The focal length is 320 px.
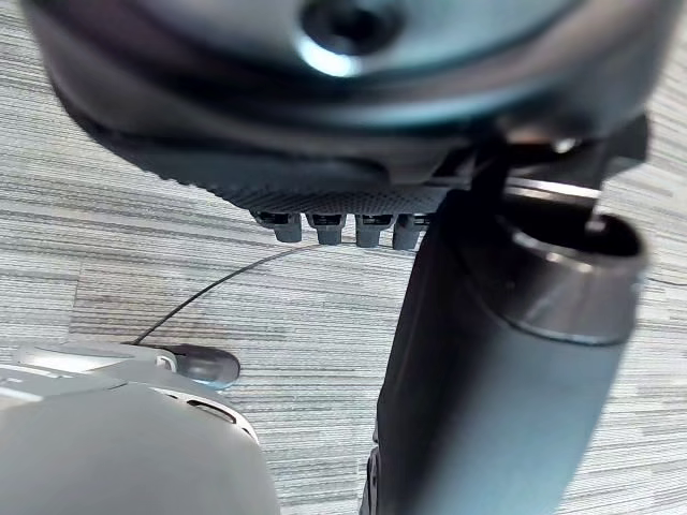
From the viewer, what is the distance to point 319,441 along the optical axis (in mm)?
580

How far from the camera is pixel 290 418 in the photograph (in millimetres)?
570

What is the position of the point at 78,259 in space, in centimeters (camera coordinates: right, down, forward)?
(-42.8, -2.3, 49.0)

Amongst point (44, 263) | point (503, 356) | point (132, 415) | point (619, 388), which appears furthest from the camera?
point (619, 388)

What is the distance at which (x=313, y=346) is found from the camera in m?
0.596

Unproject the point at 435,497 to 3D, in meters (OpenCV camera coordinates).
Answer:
(0.014, 0.039, 0.055)

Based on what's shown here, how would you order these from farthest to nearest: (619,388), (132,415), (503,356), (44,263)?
(619,388) > (44,263) > (132,415) > (503,356)

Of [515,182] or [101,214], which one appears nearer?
[515,182]

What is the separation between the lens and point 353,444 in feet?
1.955

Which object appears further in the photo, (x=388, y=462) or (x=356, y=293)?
(x=356, y=293)

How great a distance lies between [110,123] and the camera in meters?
0.052

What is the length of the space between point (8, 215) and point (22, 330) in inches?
6.93

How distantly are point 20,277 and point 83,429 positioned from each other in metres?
0.491

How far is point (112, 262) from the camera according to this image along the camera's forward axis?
0.502 metres

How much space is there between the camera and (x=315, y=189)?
71mm

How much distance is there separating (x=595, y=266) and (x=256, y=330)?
0.578 m

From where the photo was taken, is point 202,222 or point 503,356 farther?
point 202,222

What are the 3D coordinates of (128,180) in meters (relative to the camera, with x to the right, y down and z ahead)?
(-0.370, -0.152, 0.517)

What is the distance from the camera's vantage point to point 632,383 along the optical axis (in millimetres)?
861

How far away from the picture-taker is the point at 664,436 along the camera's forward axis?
871 mm

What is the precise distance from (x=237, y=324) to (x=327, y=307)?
0.164 metres
